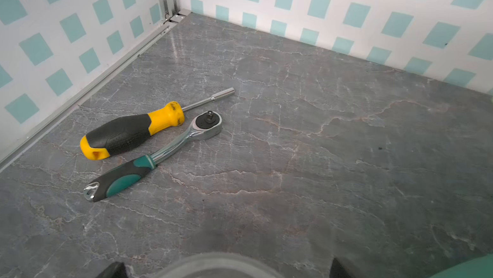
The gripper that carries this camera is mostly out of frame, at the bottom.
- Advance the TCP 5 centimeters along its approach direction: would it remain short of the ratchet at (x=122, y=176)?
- yep
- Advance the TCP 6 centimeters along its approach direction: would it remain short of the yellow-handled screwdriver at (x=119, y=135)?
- yep
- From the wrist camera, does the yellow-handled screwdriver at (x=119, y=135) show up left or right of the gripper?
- Easy: left.
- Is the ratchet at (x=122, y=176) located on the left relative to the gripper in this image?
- yep
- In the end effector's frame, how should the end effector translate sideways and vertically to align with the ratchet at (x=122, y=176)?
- Go 9.8 centimeters to the left and 2.1 centimeters down.
